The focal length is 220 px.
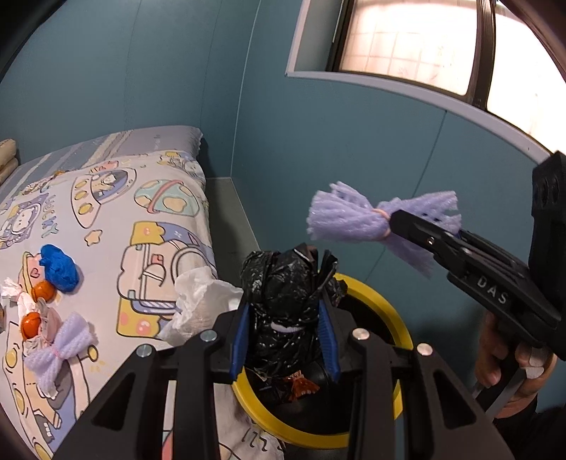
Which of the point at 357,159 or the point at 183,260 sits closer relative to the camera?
the point at 183,260

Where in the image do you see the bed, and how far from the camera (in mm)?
[166,198], 471 mm

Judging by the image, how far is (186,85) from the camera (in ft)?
3.666

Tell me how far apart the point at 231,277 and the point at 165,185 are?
1.884 ft

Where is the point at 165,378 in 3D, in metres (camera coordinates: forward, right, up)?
(0.061, -0.045, -0.052)

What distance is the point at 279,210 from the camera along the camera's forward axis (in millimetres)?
880

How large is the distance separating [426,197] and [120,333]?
378 millimetres

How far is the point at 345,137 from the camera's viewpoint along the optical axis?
464 mm

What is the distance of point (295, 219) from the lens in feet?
2.472

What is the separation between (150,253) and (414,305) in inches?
19.04

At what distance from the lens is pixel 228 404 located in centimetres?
21.3

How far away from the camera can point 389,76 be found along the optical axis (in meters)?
0.462

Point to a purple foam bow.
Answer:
[62, 349]

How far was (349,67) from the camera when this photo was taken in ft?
1.977

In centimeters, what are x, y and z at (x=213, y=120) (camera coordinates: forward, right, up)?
(137.4, -51.7, 88.7)

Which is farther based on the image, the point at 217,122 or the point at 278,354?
the point at 217,122

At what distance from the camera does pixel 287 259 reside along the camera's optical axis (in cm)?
10.5

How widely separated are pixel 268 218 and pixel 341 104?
64.2 cm

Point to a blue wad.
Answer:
[58,268]

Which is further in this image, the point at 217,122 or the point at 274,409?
the point at 217,122
